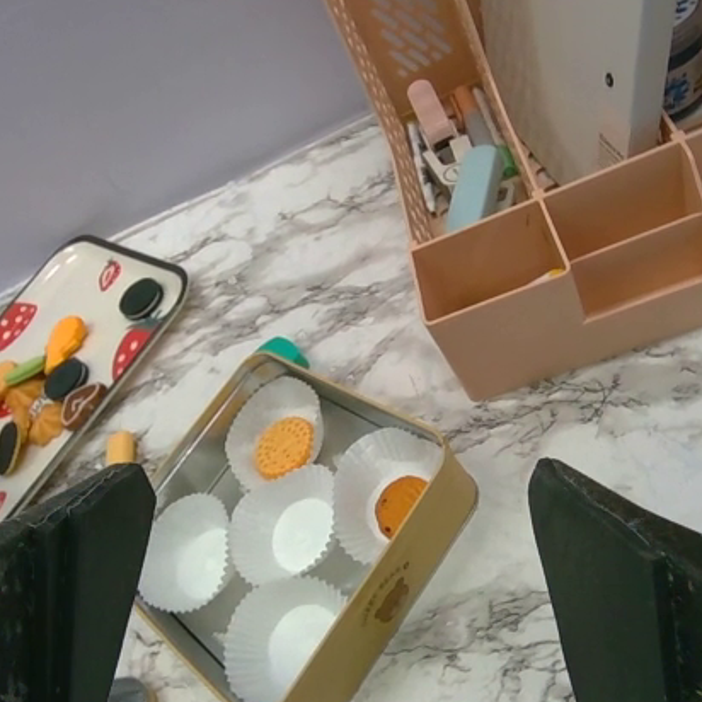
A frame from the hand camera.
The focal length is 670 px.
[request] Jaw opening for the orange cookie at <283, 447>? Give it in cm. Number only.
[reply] 5
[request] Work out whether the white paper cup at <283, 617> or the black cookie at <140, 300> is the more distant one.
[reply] black cookie
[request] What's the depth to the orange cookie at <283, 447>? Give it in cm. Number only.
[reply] 46
